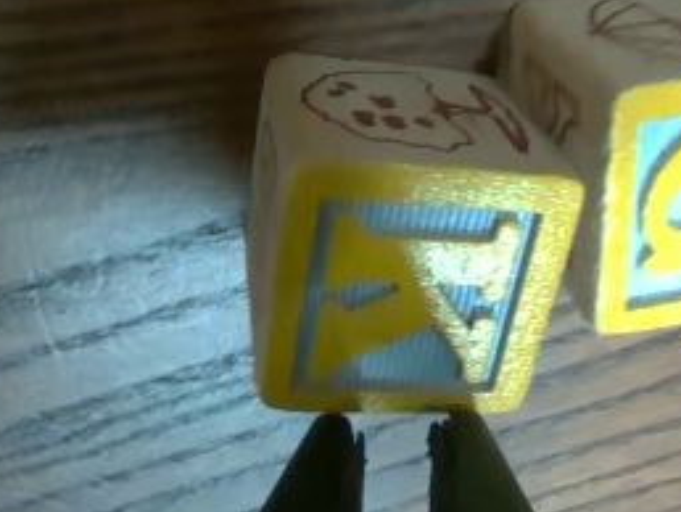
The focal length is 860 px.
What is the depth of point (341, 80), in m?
0.099
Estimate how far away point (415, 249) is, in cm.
8.5
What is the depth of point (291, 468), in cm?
7.9
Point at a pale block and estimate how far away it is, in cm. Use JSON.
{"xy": [415, 188], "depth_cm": 8.2}
